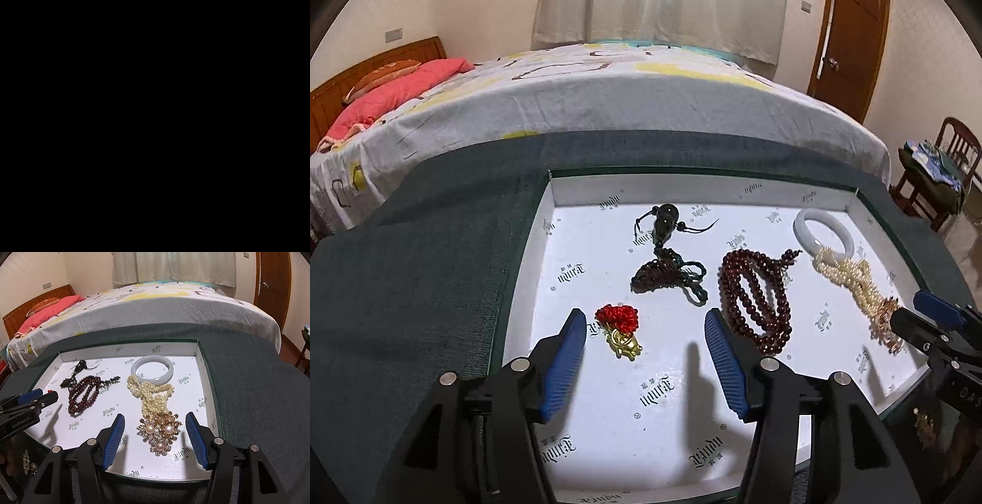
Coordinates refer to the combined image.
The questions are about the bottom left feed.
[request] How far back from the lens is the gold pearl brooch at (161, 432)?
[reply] 12.4 cm
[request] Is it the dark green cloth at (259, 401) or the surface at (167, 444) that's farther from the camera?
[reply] the dark green cloth at (259, 401)
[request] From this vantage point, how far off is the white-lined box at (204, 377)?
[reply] 17.0 cm
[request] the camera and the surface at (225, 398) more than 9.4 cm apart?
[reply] yes
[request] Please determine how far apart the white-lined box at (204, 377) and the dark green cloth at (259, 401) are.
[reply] 10.3 cm
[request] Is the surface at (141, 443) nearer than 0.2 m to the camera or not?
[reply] yes
